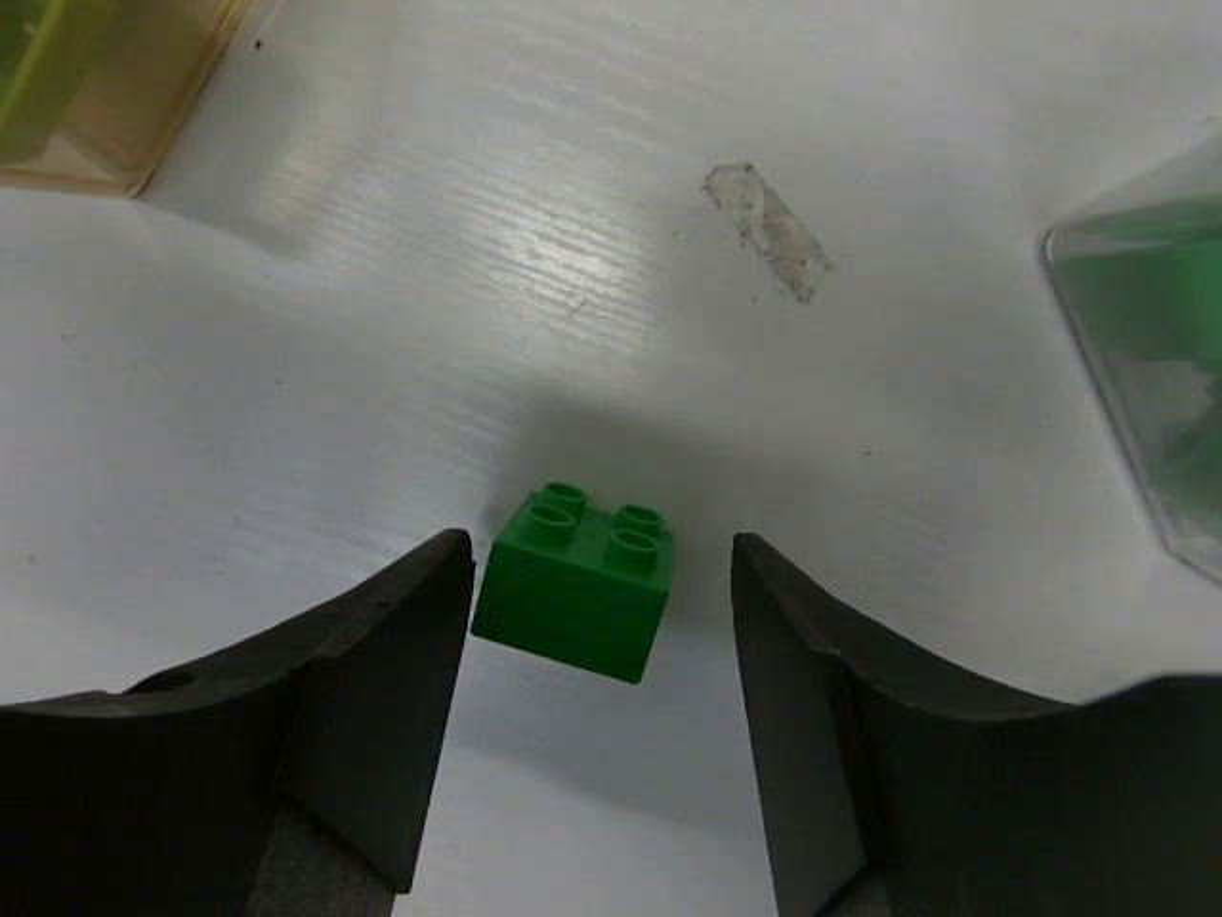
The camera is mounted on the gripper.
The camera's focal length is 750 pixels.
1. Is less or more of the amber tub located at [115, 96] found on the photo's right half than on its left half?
Less.
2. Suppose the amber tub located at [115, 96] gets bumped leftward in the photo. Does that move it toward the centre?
No.
